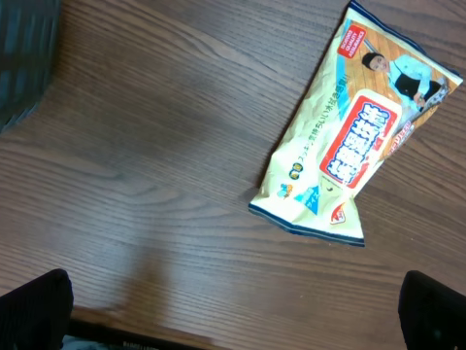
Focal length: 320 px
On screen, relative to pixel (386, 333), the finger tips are higher.
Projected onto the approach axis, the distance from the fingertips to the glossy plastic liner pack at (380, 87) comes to 23.8cm.
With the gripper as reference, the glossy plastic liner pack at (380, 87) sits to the right.
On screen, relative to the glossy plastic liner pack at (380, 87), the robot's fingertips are lower.
